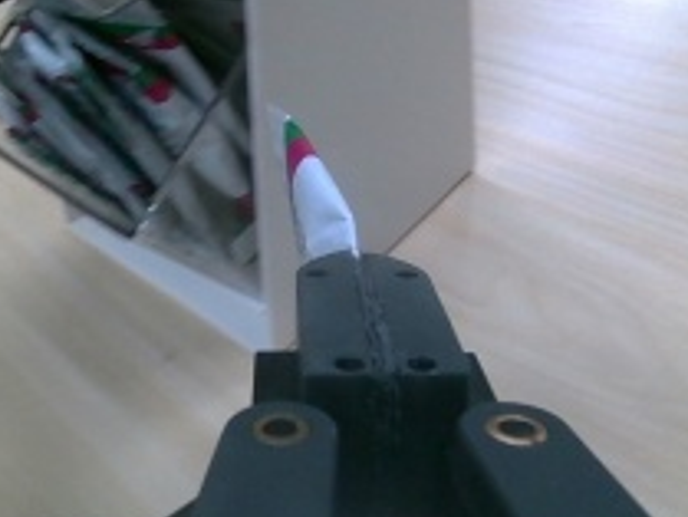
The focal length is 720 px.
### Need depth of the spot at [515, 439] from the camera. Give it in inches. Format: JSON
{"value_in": 2.8}

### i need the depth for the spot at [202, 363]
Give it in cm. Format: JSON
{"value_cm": 25.4}

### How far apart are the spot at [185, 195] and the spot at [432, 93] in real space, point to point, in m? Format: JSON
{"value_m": 0.109}

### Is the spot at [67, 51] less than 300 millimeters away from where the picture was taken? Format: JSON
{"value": true}

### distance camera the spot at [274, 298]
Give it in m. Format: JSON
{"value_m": 0.235}

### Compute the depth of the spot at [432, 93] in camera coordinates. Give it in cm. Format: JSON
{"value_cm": 26.2}

